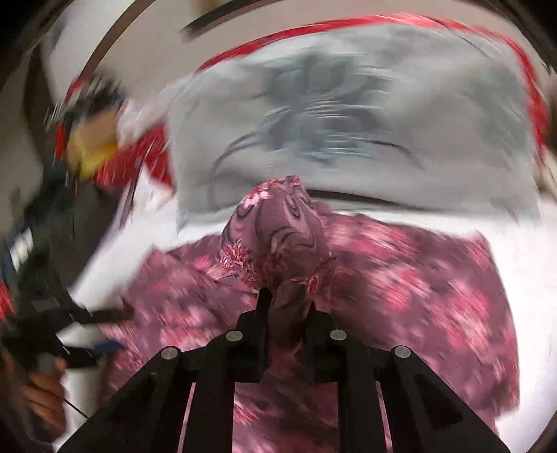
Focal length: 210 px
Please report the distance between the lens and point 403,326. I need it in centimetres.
Roughly 14.9 cm.
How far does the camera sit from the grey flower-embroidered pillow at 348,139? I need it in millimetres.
That's 217 mm.
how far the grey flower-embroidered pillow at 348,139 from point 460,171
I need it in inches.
About 5.7 in, straight-line.
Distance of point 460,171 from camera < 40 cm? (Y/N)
Y
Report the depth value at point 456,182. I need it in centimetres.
About 18.7 cm from the camera.
